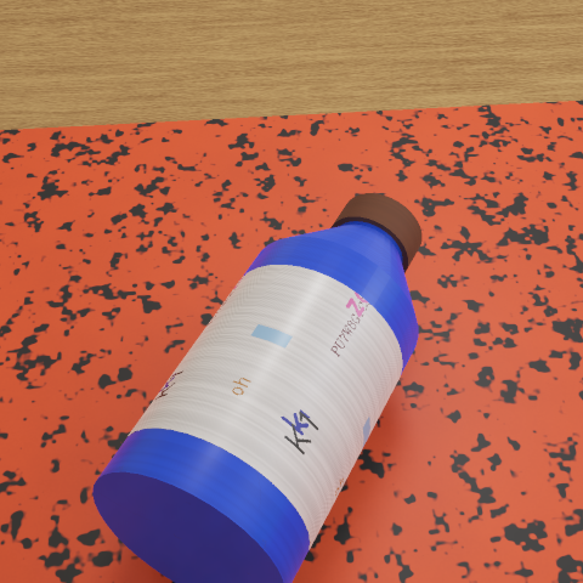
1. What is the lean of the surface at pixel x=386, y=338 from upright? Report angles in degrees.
32
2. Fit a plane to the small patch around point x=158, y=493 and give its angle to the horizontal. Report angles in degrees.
90
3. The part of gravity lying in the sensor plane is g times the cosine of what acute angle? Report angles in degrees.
48
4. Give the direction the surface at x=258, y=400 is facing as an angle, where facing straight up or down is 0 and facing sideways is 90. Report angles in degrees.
13
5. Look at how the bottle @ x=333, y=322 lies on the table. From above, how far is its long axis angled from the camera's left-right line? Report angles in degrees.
64
